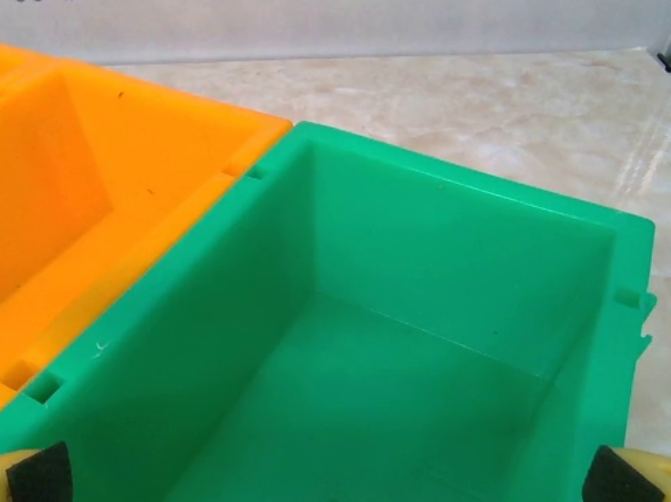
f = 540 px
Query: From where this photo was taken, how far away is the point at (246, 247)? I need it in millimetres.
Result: About 171 mm
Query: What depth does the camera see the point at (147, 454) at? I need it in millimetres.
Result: About 155 mm
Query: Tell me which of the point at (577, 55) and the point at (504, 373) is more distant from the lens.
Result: The point at (577, 55)
